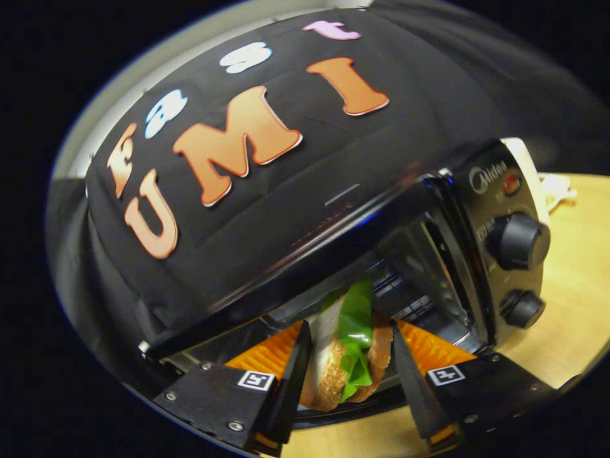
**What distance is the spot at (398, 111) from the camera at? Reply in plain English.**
46.2 cm from the camera.

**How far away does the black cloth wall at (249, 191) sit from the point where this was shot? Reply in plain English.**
About 54.1 cm from the camera.

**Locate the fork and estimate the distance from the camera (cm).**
I can't find the fork in this picture.

